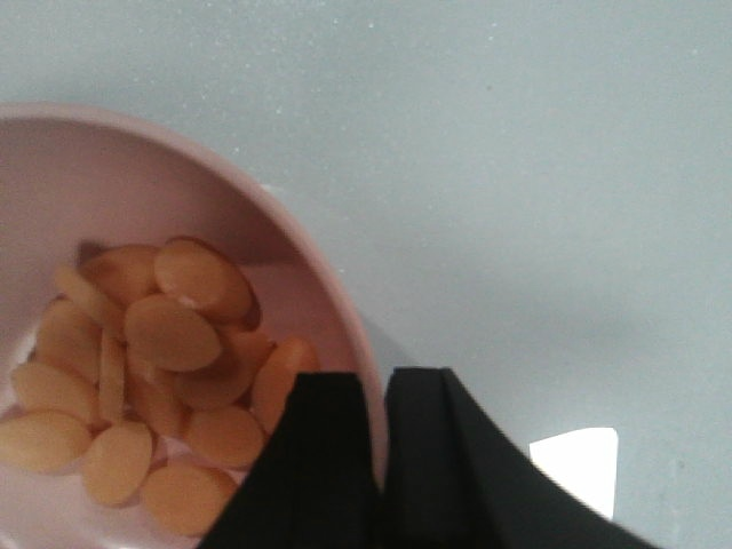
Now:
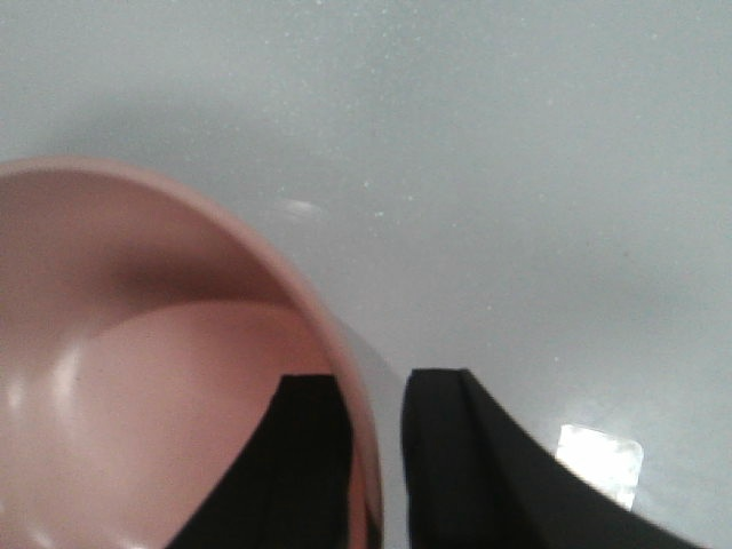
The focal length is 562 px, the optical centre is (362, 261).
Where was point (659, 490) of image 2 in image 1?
[549, 306]
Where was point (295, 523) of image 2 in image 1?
on the gripper
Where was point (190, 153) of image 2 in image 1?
[51, 40]
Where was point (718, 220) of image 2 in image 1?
[570, 35]
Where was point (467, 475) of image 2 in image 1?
on the gripper
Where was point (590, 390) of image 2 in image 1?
[473, 219]
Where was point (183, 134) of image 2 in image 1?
[42, 21]
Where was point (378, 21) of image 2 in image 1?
out of view
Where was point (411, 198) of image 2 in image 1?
[279, 55]
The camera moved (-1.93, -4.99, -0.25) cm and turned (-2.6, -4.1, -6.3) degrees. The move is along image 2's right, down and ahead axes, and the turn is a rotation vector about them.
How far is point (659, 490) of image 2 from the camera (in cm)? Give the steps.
Match in image 1: (549, 306)
Lens distortion: small
Corrected for the turn = (549, 306) rotated by (2.6, 4.1, 6.3) degrees = (589, 304)
Parallax in y = 304 − 490 = -186 px
Pixels from centre = 304 − 261 = 43 px
Depth = (focal length × move down − pixels from centre × move ahead) ÷ parallax = (562 × (-4.99) − 43 × (-0.25)) ÷ (-186) = (-2804.38 − (-10.75)) ÷ (-186) = -2793.63 ÷ (-186) = 15.0 cm
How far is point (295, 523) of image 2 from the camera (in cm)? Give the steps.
Match in image 1: it moves with the camera, so can't triangulate
Estimated depth ≈ 7.4 cm
